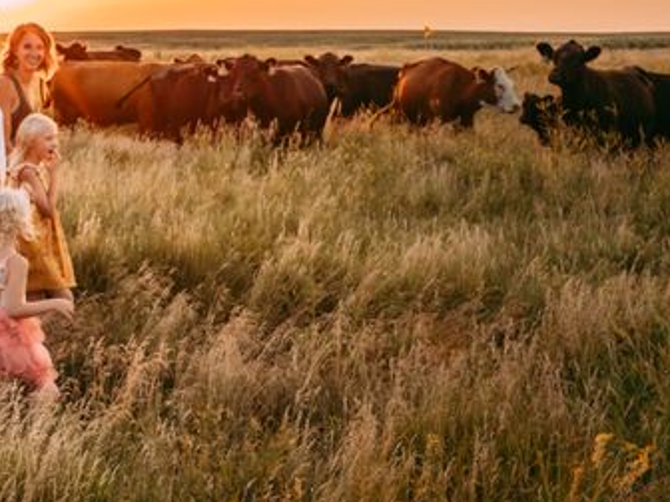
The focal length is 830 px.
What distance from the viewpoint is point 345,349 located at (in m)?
5.21

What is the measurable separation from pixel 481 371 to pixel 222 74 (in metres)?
11.8

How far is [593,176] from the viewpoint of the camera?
418 inches

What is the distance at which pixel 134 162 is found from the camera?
11991mm

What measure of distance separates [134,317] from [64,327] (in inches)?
17.7

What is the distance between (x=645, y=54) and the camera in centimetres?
4361

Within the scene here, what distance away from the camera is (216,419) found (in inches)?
123

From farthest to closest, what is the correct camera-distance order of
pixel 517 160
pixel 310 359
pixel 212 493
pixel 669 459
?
pixel 517 160 → pixel 310 359 → pixel 669 459 → pixel 212 493

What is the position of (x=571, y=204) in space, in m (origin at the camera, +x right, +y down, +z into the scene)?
(2.58, -0.54, 9.48)

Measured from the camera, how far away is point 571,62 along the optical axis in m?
13.6

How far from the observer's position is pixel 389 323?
5.74m

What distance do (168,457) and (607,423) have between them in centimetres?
203

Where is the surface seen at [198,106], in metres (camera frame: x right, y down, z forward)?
(-2.68, -2.83, 15.89)

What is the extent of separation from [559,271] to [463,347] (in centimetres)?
174

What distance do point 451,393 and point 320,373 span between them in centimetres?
85

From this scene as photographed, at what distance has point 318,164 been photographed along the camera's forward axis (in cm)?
1136

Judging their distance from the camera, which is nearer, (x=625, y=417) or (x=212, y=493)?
(x=212, y=493)

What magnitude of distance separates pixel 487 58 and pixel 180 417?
123ft

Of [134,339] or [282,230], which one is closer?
[134,339]

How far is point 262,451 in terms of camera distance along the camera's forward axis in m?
3.59

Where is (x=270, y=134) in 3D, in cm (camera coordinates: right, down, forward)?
(-106, -188, 1322)

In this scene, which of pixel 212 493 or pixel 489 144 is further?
pixel 489 144

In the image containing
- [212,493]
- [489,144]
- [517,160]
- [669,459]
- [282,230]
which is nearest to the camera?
[212,493]
